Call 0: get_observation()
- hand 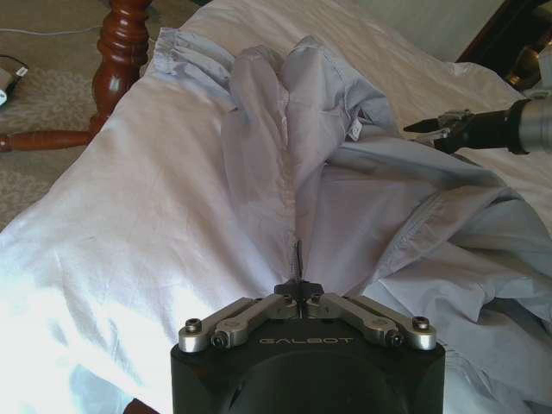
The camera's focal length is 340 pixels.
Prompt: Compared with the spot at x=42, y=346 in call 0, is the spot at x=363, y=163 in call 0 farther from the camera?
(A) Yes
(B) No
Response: (A) Yes

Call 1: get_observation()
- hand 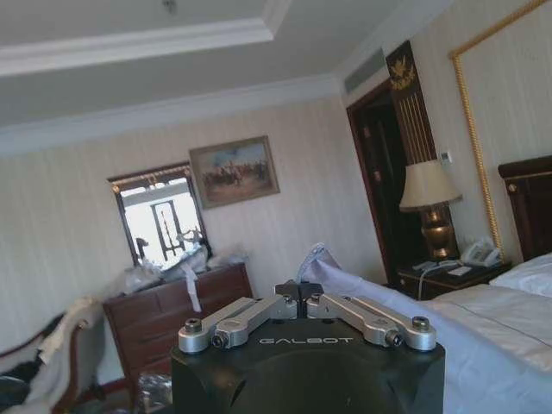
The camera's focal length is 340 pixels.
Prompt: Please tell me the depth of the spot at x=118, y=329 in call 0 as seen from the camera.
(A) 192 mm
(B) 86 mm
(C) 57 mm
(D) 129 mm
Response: (A) 192 mm

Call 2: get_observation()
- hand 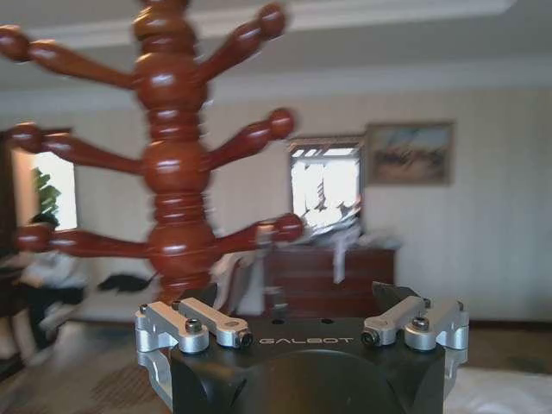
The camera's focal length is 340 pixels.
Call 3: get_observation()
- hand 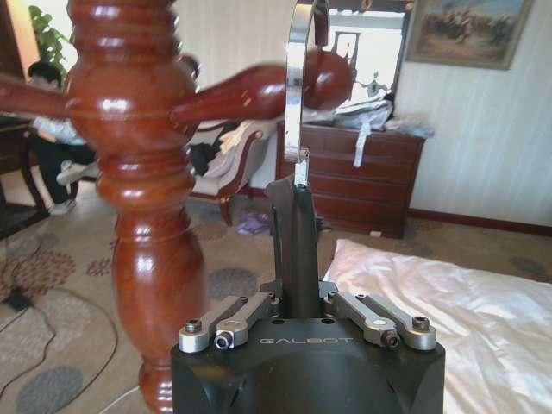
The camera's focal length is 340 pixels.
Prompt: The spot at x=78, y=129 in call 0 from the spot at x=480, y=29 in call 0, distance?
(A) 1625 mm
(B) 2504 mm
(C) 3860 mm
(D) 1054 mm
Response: (C) 3860 mm

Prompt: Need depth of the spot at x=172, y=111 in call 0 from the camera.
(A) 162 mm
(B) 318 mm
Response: (B) 318 mm

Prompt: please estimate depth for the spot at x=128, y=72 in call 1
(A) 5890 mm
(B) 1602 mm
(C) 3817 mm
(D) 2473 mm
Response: (D) 2473 mm

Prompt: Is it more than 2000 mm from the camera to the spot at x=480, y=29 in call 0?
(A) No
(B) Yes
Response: (B) Yes

